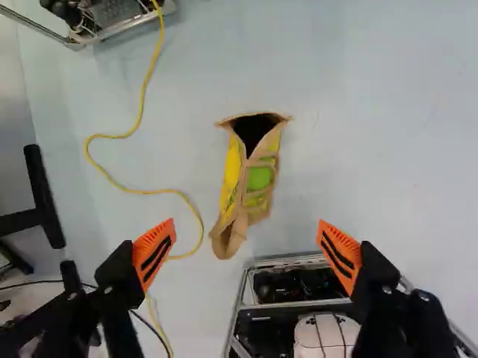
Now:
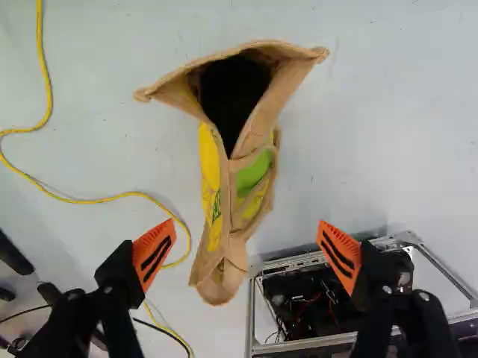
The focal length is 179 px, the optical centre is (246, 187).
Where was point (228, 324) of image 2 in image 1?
[215, 330]
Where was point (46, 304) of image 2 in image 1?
[61, 279]
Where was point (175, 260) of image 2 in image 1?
[185, 252]
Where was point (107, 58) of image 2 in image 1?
[183, 105]
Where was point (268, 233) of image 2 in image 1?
[263, 238]
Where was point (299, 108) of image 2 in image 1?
[293, 148]
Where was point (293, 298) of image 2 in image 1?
[276, 290]
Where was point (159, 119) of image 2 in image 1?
[204, 143]
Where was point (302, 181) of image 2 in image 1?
[292, 198]
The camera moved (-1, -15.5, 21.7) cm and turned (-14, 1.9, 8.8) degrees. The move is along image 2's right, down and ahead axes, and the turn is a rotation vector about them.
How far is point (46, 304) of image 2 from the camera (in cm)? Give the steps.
Match in image 1: (61, 279)
Lens distortion: too large to triangulate
Depth by eye ≈ 88.6 cm
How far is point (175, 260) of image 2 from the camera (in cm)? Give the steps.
Match in image 1: (185, 252)
Lens distortion: small
Corrected for the turn = (185, 252) rotated by (14, -1.9, -8.8) degrees = (189, 215)
Shift in y = 215 − 260 = -45 px
Pixels from centre = 215 − 187 = 28 px
Depth = (focal length × move down − pixels from centre × move ahead) ÷ shift = (179 × (-15.5) − 28 × 21.7) ÷ (-45) = (-2774.5 − 607.6) ÷ (-45) = -3382.1 ÷ (-45) = 75.2 cm
